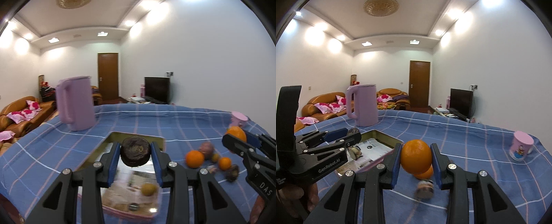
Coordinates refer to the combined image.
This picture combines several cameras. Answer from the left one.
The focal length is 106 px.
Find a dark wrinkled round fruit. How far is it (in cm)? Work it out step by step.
Location: (135, 151)
Edges: (135, 135), (135, 167)
Size in the image = 167 − 135 = 32 px
Physical size ≈ 3.7 cm
Distance = focal length × physical size ÷ size in the image = 106 × 3.7 ÷ 32 = 12.3 cm
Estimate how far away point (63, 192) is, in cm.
4.3
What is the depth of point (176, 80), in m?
1.562
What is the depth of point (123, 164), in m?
0.229
